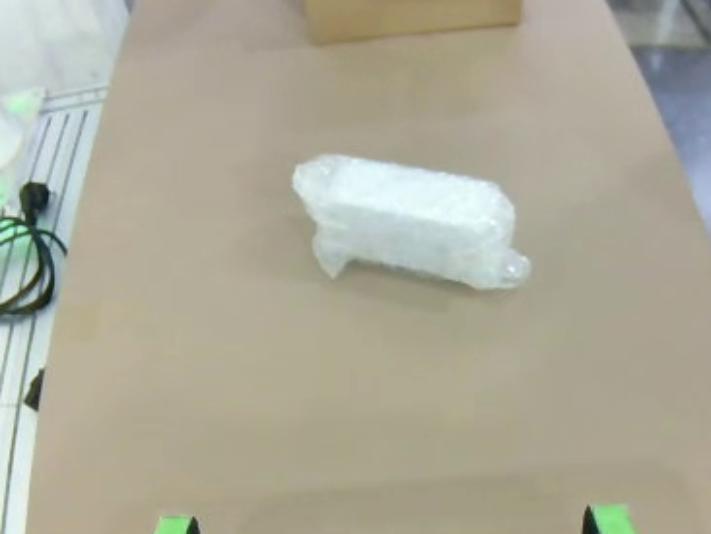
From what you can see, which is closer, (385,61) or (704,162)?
(385,61)

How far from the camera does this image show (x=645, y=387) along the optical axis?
51.5 centimetres

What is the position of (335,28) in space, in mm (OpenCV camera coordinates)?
(-24, -270, 772)

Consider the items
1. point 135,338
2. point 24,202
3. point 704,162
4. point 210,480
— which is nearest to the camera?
point 210,480

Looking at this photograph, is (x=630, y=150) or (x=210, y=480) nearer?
(x=210, y=480)

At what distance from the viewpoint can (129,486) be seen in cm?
50.9

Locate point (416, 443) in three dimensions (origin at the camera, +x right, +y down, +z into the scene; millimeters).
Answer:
(45, 130, 509)

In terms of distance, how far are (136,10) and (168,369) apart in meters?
0.554

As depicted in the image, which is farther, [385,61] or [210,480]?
[385,61]

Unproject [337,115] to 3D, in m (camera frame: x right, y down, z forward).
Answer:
(-0.019, -0.155, 0.716)

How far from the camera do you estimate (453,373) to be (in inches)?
21.20

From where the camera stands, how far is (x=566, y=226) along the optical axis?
61.0cm

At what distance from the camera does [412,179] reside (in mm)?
554

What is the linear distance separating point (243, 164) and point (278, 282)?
15.0cm

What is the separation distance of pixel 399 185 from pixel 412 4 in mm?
308

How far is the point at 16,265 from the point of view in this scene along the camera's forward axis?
2.703 feet

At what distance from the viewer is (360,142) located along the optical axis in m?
0.690

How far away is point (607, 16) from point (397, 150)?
34.5 centimetres

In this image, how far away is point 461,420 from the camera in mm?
516

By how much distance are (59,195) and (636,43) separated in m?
1.918

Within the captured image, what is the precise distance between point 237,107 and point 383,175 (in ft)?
0.827

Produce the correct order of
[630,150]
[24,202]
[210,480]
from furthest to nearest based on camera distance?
[24,202] → [630,150] → [210,480]

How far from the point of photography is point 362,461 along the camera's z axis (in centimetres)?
50.5
